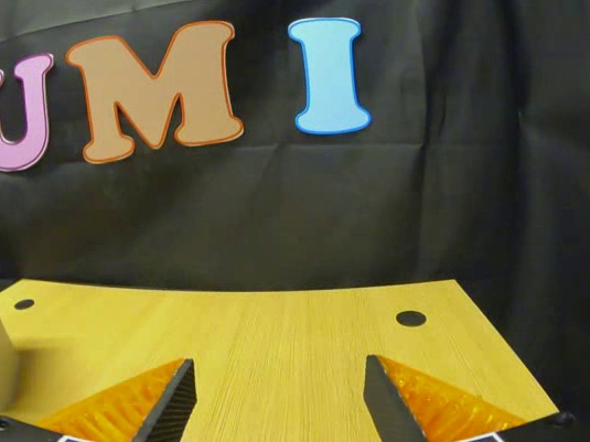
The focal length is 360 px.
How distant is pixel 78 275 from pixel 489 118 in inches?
42.55

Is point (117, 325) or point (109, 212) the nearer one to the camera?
point (117, 325)

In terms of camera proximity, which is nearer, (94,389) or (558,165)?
(94,389)

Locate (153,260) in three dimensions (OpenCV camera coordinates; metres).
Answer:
(-0.321, 0.100, 0.781)

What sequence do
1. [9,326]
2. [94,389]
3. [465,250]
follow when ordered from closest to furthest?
[94,389] → [9,326] → [465,250]

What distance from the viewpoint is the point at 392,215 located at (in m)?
0.779

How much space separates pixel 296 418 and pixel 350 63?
72.7 cm

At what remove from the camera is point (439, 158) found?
75.1 cm

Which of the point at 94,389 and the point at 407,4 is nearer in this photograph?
the point at 94,389

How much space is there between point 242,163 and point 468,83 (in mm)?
555

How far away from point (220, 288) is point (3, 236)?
2.030 ft

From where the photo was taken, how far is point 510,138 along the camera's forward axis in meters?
0.750

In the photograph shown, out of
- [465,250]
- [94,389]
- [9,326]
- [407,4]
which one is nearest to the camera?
[94,389]

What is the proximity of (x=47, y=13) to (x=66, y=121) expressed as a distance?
351 mm

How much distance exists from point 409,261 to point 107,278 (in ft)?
2.373

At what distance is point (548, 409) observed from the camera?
317mm

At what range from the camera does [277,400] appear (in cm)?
41.4

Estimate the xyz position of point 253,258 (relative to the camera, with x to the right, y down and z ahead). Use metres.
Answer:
(-0.091, 0.092, 0.791)

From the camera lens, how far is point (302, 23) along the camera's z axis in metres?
0.664

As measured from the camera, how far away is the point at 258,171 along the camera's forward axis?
742 mm

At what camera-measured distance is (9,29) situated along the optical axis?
1.910ft

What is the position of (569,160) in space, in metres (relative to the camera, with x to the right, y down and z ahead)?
(0.626, -0.163, 0.640)

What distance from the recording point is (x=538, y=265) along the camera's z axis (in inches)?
29.46
